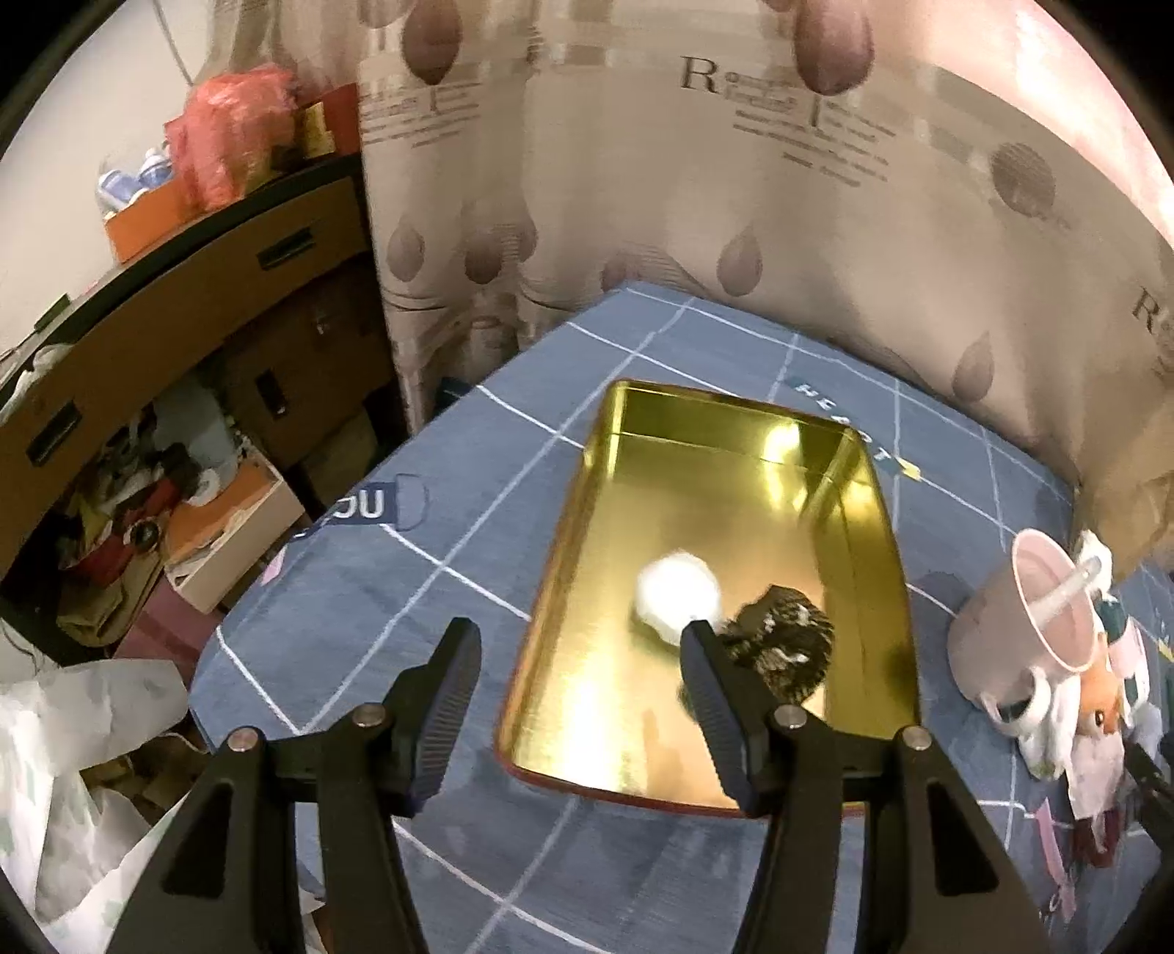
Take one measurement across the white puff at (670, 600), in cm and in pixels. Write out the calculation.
True span ≈ 4.2 cm
Edges: (638, 618), (715, 576)
Span in pixels = √((715 − 638)² + (618 − 576)²) = 88 px
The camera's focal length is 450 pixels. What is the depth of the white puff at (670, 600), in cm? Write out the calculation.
Depth = focal length × true span ÷ span in pixels = 450 × 4.2 ÷ 88 = 21.5 cm
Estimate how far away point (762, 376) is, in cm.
37.4
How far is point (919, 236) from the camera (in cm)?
27.8
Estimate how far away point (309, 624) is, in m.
0.211
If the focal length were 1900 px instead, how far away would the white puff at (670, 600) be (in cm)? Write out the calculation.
Depth = focal length × true span ÷ span in pixels = 1900 × 4.2 ÷ 88 = 90.7 cm
